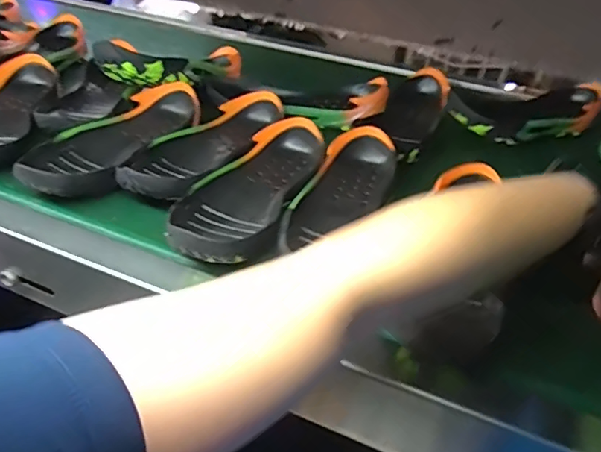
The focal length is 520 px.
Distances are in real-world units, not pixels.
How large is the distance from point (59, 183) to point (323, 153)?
26.1 centimetres

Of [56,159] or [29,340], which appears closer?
[29,340]

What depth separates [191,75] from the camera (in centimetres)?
67.0

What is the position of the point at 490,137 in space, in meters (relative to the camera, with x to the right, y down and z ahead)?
(0.250, -0.116, 0.690)

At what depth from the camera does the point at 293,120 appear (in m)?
0.580

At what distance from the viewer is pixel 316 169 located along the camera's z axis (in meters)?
0.545

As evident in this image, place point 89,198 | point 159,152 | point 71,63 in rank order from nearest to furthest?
point 89,198 → point 159,152 → point 71,63

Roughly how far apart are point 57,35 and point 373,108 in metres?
0.530

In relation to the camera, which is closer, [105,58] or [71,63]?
[105,58]

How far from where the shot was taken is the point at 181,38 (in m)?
1.121

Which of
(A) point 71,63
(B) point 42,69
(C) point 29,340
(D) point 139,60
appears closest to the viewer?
(C) point 29,340

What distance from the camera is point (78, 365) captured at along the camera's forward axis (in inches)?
7.82

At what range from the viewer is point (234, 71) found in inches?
30.06

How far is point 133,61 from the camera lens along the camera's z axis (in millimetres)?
608

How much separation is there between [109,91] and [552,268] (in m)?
0.598

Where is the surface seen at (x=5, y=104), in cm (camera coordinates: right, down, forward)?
(-36.1, -14.9, 63.5)

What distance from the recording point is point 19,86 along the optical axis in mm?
668

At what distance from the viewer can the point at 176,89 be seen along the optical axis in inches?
25.11

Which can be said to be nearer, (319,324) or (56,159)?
(319,324)

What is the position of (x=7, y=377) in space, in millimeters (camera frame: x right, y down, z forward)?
(-109, 56, 190)

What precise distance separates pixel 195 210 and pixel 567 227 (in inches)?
11.98

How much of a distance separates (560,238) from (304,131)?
1.031ft
